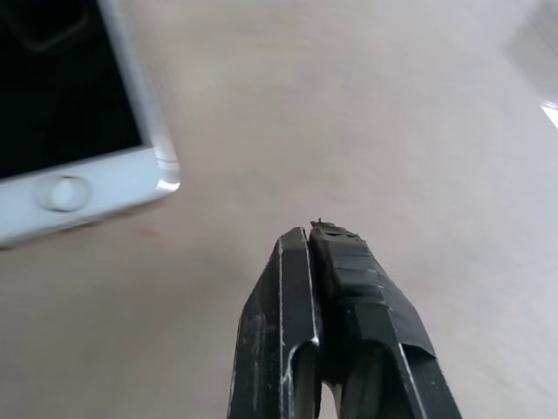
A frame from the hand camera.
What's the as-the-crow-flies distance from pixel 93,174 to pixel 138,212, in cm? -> about 1.7 centimetres
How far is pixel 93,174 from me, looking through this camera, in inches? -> about 4.0 inches
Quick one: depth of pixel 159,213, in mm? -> about 107 millimetres
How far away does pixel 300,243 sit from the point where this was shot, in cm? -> about 8.0 centimetres
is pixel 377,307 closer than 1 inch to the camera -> no
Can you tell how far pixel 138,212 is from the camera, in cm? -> about 10.5 centimetres
